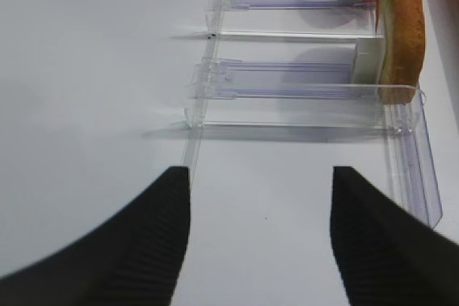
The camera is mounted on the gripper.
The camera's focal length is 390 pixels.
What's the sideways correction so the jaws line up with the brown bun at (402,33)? It comes to 9.1 centimeters right.
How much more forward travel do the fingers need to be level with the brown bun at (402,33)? 14.7 centimeters ahead.
